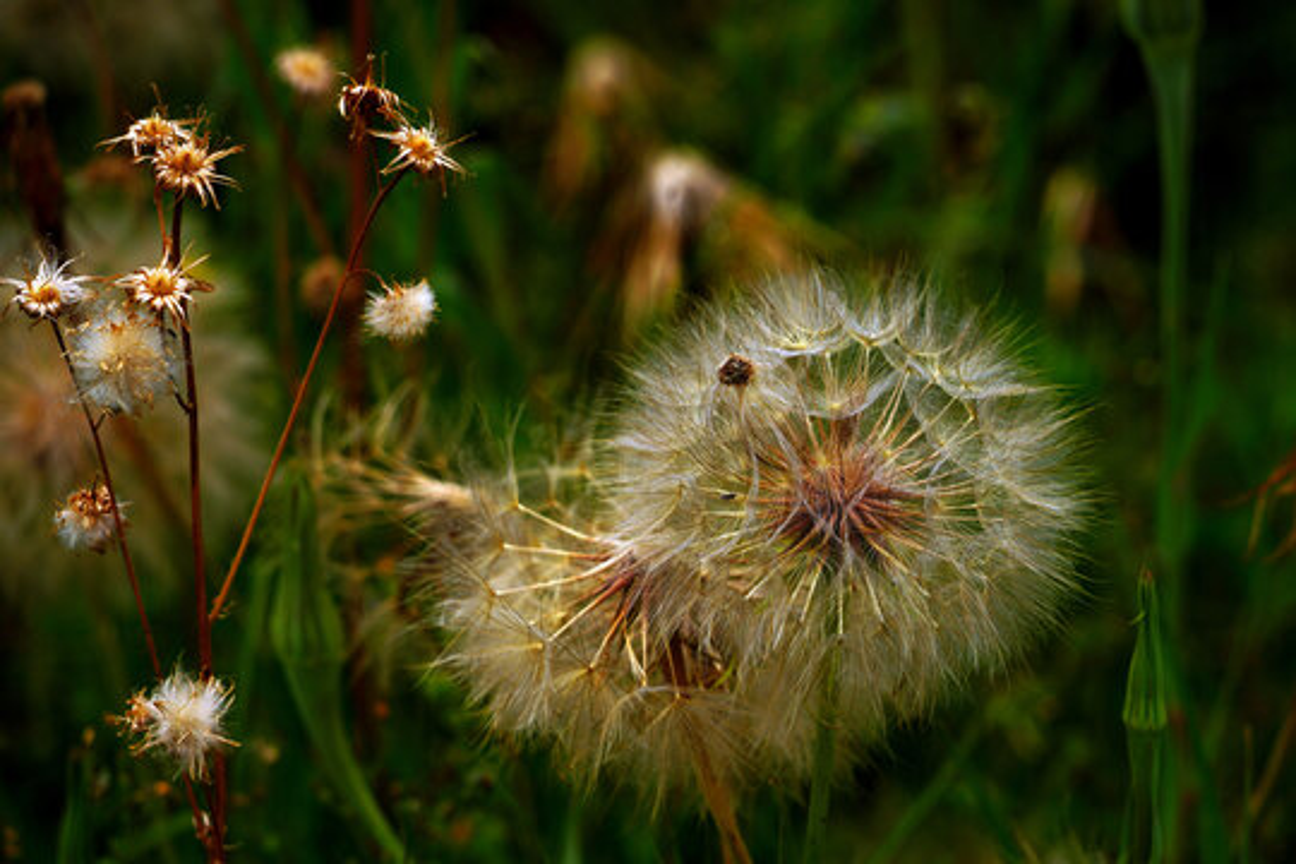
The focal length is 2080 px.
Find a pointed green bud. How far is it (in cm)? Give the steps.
Position in the image: (1148, 666)
Opposite edges: (1146, 730), (1148, 572)
Apparent size = √((1148 − 1146)² + (730 − 572)²) = 158 px
Physical size ≈ 2.9 cm
Distance = focal length × physical size / apparent size = 2080 × 2.9 / 158 = 38.2 cm
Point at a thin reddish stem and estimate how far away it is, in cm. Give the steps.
Position in the image: (301, 397)
Opposite edges: (214, 618), (402, 171)
Apparent size = √((402 − 214)² + (618 − 171)²) = 485 px
Physical size ≈ 8.6 cm
Distance = focal length × physical size / apparent size = 2080 × 8.6 / 485 = 36.9 cm
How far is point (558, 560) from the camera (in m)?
0.43
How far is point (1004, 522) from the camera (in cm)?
39.9
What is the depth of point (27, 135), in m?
0.47
